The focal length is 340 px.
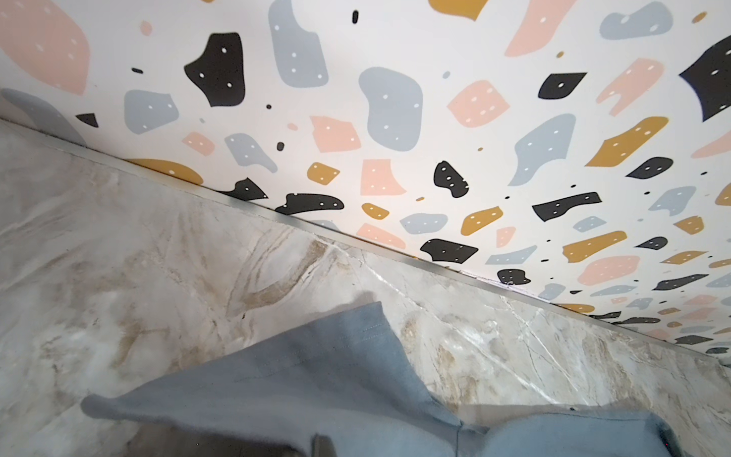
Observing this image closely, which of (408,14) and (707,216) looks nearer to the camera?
(408,14)

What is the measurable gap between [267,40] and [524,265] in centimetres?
33.0

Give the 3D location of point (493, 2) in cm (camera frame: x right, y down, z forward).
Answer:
(5.5, -9.2, 17.2)

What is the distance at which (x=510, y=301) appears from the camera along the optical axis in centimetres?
38.0

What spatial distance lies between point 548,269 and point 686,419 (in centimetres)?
30.5

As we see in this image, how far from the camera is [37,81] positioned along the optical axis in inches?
6.77

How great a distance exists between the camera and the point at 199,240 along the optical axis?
0.210 meters

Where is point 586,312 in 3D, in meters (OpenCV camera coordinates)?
(0.294, 0.110, 0.502)

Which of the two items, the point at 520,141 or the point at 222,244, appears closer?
the point at 222,244

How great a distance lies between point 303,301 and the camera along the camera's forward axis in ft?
0.774

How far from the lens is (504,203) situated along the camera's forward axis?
11.75 inches

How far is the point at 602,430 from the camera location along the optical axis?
1.209 ft

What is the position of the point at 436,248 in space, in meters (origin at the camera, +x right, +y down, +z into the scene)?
(0.068, 0.021, 0.353)

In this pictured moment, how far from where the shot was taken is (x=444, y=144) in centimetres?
24.0

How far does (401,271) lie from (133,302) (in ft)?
0.685

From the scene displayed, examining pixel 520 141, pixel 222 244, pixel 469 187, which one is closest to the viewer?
pixel 222 244

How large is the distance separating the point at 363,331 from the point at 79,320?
0.176 m

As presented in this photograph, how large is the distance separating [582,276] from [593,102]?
0.820 feet

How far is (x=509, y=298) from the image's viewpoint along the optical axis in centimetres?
38.1

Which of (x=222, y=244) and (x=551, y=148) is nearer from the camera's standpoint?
(x=222, y=244)

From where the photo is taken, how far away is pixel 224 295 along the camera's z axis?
204 millimetres

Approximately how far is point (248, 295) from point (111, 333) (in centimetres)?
8.0

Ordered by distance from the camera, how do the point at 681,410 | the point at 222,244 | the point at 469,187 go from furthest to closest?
1. the point at 681,410
2. the point at 469,187
3. the point at 222,244
